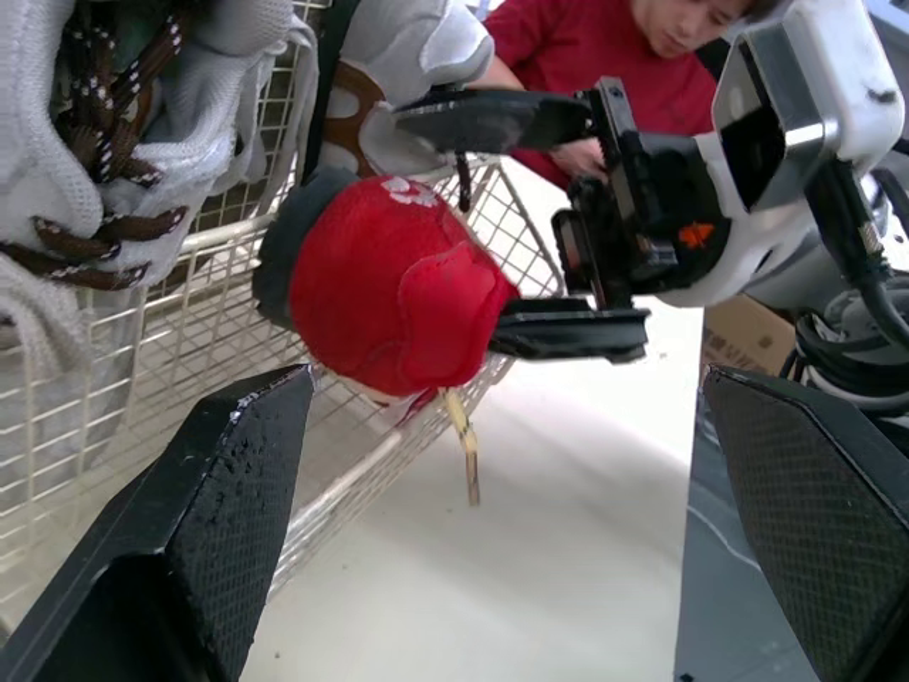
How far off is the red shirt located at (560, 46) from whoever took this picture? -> 92.7 cm.
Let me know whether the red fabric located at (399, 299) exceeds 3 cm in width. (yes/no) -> Yes.
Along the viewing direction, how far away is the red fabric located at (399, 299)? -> 14.4 cm.
